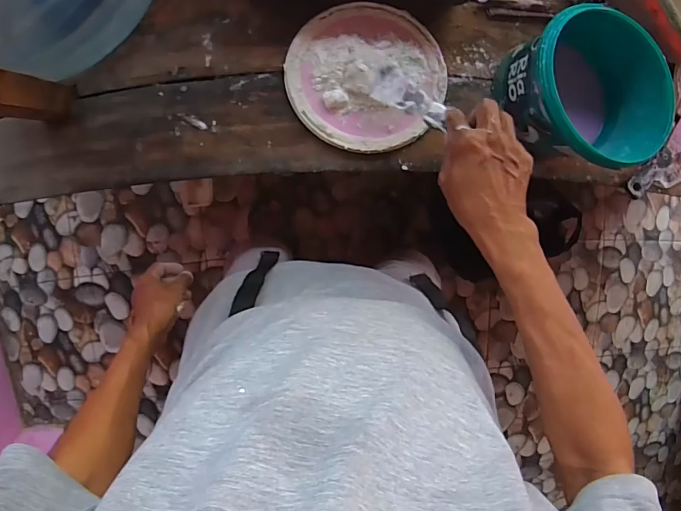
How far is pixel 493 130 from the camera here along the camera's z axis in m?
0.370

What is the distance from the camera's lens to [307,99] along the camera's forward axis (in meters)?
0.522

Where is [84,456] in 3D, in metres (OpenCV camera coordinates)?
(-0.213, 0.158, 0.327)

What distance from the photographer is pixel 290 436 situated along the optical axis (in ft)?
0.757

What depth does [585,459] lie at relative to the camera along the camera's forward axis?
32.0cm

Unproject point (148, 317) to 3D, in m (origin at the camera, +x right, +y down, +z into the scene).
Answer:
(-0.214, 0.064, 0.497)

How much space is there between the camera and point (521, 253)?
0.361 meters

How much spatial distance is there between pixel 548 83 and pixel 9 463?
516 mm

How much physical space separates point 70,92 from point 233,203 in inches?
30.37

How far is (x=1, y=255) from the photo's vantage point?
1.222 metres

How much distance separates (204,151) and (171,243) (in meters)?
0.790

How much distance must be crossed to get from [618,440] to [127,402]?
435mm

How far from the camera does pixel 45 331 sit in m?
1.275

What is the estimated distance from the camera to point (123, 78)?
19.81 inches

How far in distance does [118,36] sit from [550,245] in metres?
1.065

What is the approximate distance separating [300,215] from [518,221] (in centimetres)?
96.4

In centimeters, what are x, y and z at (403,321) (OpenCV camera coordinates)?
(4.6, 4.7, 34.4)

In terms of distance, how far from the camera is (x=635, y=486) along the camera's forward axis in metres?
0.273
